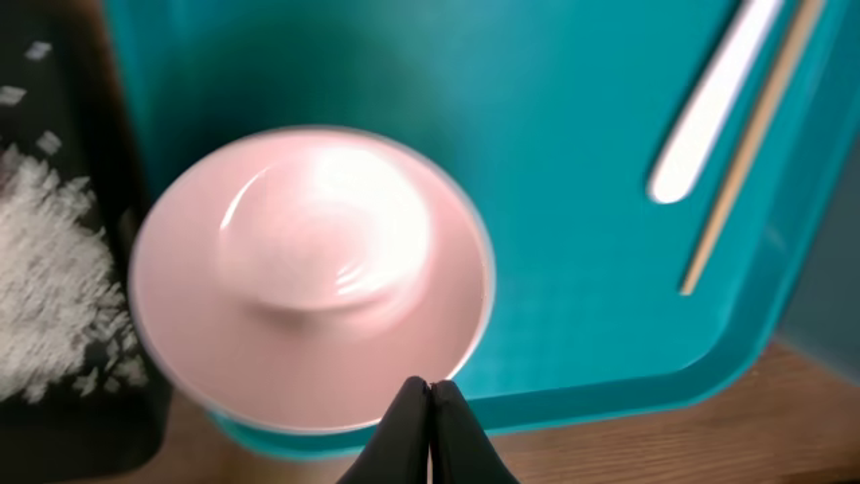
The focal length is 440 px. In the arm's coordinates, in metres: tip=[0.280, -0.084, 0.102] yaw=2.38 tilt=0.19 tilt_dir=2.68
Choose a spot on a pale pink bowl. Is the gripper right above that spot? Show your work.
Pale pink bowl: pixel (312, 281)
Where the gripper would land: (387, 237)
Offset right in the picture ≈ -0.032 m
Offset up in the picture ≈ -0.018 m
Picture right, in the arm's axes = (cos(yaw), sin(yaw)) = (cos(2.38), sin(2.38)) = (-0.724, 0.690)
Picture up, in the arm's axes = (-sin(yaw), cos(yaw)) = (-0.690, -0.724)
Move = offset right * picture right + offset up * picture up = -0.032 * (-0.724, 0.690) + (-0.018) * (-0.690, -0.724) = (0.036, -0.009) m
Target = tip + move = (0.280, -0.084) + (0.036, -0.009) = (0.316, -0.093) m
Distance to move = sqrt(0.036^2 + (-0.009)^2) = 0.037 m
Lined up (within 0.02 m)? 0.037 >= 0.02, so no
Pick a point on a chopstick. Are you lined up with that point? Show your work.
Chopstick: pixel (730, 187)
Where the gripper would land: (387, 237)
Offset right in the picture ≈ 0.168 m
Offset up in the picture ≈ 0.014 m
Picture right, in the arm's axes = (cos(yaw), sin(yaw)) = (cos(2.38), sin(2.38)) = (-0.724, 0.690)
Picture up, in the arm's axes = (-sin(yaw), cos(yaw)) = (-0.690, -0.724)
Move = offset right * picture right + offset up * picture up = 0.168 * (-0.724, 0.690) + 0.014 * (-0.690, -0.724) = (-0.131, 0.106) m
Target = tip + move = (0.280, -0.084) + (-0.131, 0.106) = (0.149, 0.022) m
Distance to move = sqrt((-0.131)^2 + 0.106^2) = 0.169 m
Lined up (within 0.02 m)? 0.169 >= 0.02, so no
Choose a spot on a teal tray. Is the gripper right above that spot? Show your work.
Teal tray: pixel (530, 89)
Where the gripper would land: (387, 237)
Offset right in the picture ≈ 0.061 m
Offset up in the picture ≈ 0.058 m
Picture right, in the arm's axes = (cos(yaw), sin(yaw)) = (cos(2.38), sin(2.38)) = (-0.724, 0.690)
Picture up, in the arm's axes = (-sin(yaw), cos(yaw)) = (-0.690, -0.724)
Move = offset right * picture right + offset up * picture up = 0.061 * (-0.724, 0.690) + 0.058 * (-0.690, -0.724) = (-0.084, 0.000) m
Target = tip + move = (0.280, -0.084) + (-0.084, 0.000) = (0.196, -0.084) m
Distance to move = sqrt((-0.084)^2 + 0.000^2) = 0.084 m
Lined up (within 0.02 m)? 0.084 >= 0.02, so no
